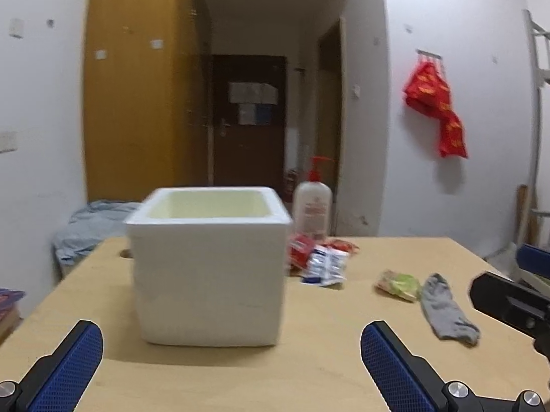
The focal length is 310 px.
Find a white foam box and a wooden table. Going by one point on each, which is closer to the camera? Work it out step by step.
White foam box: pixel (209, 270), depth ≈ 32.8 cm
Wooden table: pixel (229, 391), depth ≈ 29.6 cm
Comparison: 29.6 < 32.8
Closer: wooden table
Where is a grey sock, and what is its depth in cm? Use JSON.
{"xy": [446, 310], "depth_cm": 40.0}
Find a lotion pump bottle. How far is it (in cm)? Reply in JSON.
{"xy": [311, 205], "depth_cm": 62.7}
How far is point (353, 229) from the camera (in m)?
2.215
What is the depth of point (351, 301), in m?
0.458
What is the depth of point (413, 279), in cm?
45.7
